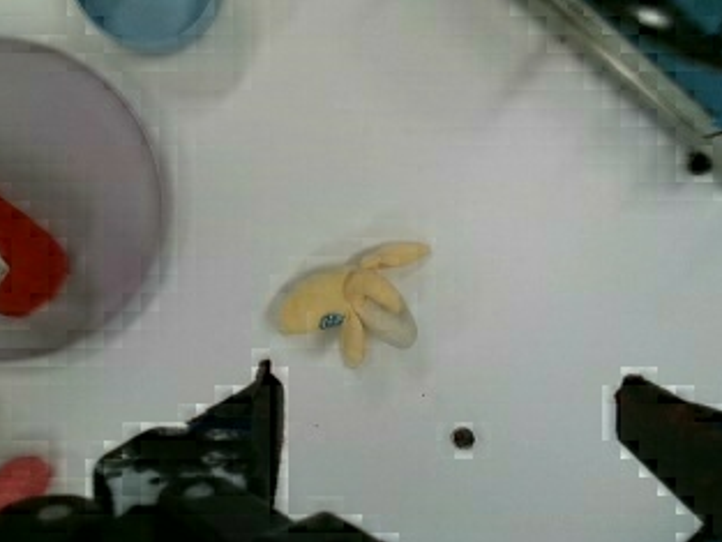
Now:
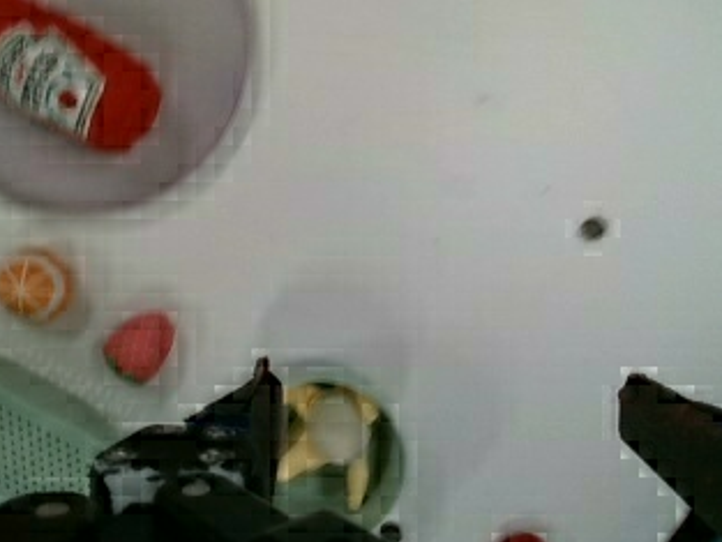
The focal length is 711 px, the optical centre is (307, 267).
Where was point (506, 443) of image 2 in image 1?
[593, 265]
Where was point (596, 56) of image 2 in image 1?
out of view
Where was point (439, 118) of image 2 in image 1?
out of view
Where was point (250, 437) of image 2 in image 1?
on the gripper
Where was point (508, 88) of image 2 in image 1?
out of view
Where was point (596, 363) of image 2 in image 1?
[688, 201]
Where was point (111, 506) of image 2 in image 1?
on the gripper
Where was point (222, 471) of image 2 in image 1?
on the gripper
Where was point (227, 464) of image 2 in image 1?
on the gripper
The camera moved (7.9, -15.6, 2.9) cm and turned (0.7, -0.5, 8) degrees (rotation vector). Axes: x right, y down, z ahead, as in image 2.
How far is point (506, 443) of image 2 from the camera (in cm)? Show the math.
Match in image 1: (593, 265)
Lens distortion: small
Without the rotation = (593, 265) rotated by (-0.7, 0.5, -8) degrees = (598, 233)
Parallax in y = 233 − 443 = -210 px
Pixels from centre = 233 − 267 = -34 px
Depth = (focal length × move down − pixels from centre × move ahead) / parallax = (711 × (-15.6) − (-34) × 2.9) / (-210) = (-11091.6 − (-98.6)) / (-210) = -10993 / (-210) = 52.3 cm
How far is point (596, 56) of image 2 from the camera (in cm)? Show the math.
Match in image 1: out of view, so can't triangulate
Depth ≈ 53.5 cm
